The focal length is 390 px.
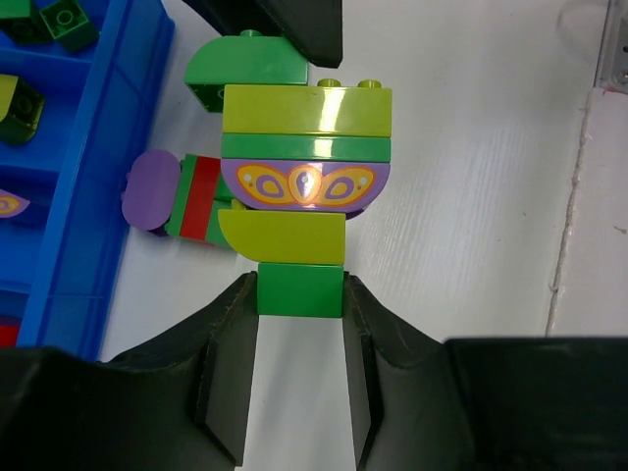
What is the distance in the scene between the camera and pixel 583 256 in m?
0.31

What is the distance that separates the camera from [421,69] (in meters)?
0.34

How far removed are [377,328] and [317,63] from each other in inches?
4.09

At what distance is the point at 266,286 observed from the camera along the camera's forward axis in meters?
0.14

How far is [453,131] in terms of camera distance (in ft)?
1.07

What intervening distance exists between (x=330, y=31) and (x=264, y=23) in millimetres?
49

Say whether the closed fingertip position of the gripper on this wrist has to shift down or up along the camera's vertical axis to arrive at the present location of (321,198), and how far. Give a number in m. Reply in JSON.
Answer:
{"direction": "up", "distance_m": 0.032}

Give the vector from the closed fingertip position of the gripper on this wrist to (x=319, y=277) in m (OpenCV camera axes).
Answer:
(0.007, -0.004, -0.010)

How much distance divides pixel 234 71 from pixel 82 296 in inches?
8.05

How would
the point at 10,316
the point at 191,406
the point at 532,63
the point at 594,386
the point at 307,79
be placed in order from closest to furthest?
the point at 594,386 → the point at 191,406 → the point at 307,79 → the point at 10,316 → the point at 532,63

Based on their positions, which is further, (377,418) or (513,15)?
(513,15)

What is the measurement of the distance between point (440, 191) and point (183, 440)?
0.29 meters

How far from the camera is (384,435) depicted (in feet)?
0.22

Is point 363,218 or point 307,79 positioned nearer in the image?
point 307,79

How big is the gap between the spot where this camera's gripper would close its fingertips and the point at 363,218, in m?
0.17

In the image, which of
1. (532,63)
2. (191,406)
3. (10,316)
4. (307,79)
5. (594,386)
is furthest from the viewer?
(532,63)

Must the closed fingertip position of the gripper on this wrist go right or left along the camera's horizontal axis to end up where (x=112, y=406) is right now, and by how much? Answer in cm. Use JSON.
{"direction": "left", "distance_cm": 1.8}

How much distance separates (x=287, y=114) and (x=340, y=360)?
0.684 ft

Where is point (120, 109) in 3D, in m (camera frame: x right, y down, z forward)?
(-0.142, -0.091, 0.275)

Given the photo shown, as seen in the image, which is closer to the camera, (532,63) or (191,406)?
(191,406)

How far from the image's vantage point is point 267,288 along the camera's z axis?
0.14 metres

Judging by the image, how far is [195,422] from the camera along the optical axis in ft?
0.22

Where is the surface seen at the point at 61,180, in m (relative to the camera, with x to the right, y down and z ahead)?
(-0.154, -0.034, 0.229)

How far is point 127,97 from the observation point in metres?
0.28

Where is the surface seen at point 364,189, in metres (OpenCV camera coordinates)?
(0.017, -0.017, 0.140)

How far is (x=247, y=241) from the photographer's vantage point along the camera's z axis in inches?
5.47

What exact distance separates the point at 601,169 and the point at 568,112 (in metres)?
0.06
